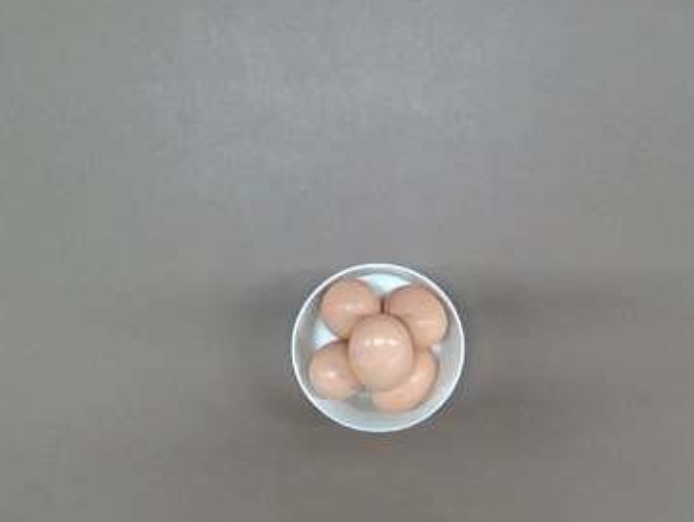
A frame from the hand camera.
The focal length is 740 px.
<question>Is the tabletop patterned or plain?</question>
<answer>The tabletop is plain, with no distinct pattern.</answer>
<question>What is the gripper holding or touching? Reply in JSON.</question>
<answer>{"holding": null, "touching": null}</answer>
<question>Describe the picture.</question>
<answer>A round white bowl holding five brown eggs, one resting on top of the others, sits on a plain grayish-brown surface seen from above.</answer>
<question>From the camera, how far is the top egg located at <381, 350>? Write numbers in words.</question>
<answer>four hundred eighty-five millimetres</answer>
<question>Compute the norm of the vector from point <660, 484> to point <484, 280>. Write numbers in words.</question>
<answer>two hundred nineteen millimetres</answer>
